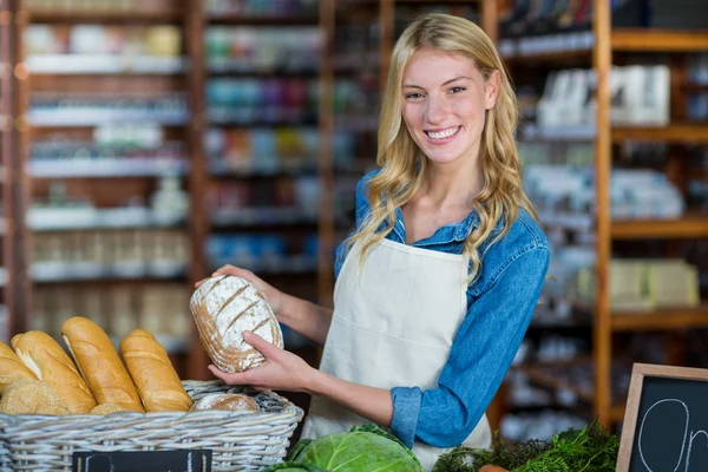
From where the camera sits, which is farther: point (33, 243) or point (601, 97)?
point (33, 243)

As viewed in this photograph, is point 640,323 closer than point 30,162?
Yes

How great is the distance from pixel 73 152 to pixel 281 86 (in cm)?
145

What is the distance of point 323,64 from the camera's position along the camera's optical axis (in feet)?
22.0

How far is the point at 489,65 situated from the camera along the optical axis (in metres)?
2.04

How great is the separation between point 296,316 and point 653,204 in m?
2.20

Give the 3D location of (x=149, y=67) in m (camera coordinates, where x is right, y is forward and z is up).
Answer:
(-1.34, 6.54, 1.10)

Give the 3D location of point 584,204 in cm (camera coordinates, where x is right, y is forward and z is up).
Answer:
(92, 400, 13)

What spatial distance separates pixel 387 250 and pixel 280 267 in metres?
4.80

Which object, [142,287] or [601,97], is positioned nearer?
[601,97]

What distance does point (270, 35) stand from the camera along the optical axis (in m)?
6.79

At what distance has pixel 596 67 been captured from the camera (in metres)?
3.80

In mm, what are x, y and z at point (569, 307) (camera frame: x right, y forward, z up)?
(889, 4129, -295)

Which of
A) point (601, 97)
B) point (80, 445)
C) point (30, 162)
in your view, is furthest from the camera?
point (30, 162)

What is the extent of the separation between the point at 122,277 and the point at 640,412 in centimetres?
567

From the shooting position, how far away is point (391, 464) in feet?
5.07

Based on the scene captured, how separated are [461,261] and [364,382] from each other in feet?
1.10

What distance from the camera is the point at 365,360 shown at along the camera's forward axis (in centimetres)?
207

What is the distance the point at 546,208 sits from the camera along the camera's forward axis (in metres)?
4.34

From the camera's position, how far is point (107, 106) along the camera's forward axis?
6.50 meters

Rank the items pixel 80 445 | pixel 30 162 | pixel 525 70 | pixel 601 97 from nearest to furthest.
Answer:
pixel 80 445 → pixel 601 97 → pixel 525 70 → pixel 30 162

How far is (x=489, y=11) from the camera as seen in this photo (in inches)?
186

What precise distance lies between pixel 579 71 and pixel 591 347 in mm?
1222
